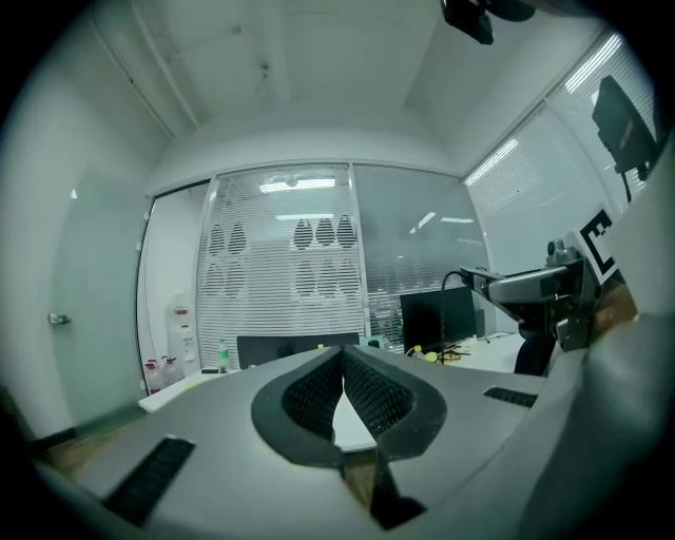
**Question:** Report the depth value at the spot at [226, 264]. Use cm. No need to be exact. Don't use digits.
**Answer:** One hundred two centimetres.

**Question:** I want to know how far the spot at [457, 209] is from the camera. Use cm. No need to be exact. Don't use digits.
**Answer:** One hundred twenty-six centimetres.

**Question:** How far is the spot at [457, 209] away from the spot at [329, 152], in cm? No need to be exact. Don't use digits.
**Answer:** One hundred thirty centimetres.

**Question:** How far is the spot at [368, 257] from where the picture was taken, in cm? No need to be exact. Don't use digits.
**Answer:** One hundred ten centimetres.

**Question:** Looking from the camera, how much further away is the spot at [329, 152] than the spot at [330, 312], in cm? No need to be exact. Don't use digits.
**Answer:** Twenty centimetres.

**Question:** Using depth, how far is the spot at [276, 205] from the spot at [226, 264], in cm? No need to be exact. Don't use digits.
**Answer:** Fifty-nine centimetres.

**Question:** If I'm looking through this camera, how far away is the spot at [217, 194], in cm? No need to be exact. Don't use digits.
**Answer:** One hundred ten centimetres.

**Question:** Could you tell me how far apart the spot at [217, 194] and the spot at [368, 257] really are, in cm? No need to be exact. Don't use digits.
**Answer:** One hundred thirty-seven centimetres.

